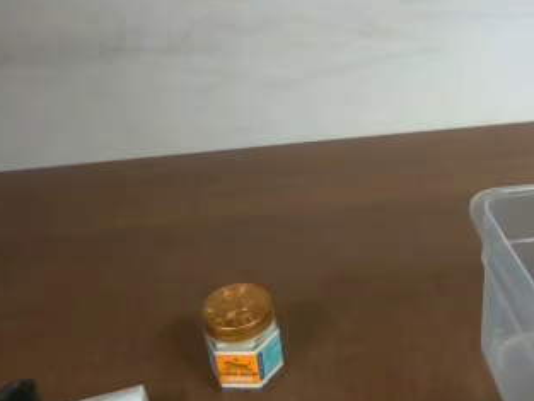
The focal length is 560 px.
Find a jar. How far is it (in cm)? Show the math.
Position in the image: (239, 313)
Edges: (235, 285), (250, 388)
Apparent size = √((250 − 235)² + (388 − 285)²) = 104 px
True size ≈ 5.8 cm
Depth = focal length × true size / apparent size = 560 × 5.8 / 104 = 31.2 cm
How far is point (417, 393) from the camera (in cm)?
30.7
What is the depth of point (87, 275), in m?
0.428
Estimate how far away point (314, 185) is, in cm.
53.3
